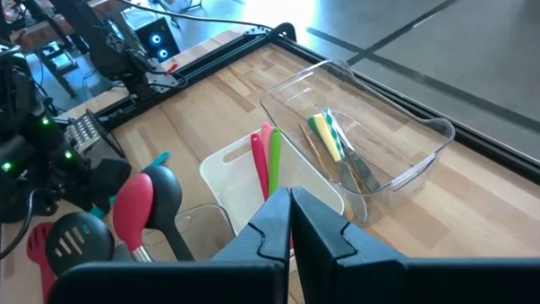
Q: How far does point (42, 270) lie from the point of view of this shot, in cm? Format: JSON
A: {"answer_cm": 46.4}
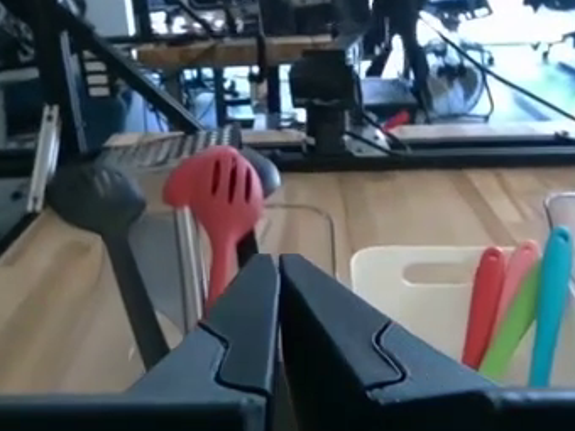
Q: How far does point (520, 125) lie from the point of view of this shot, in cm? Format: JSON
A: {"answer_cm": 87.4}
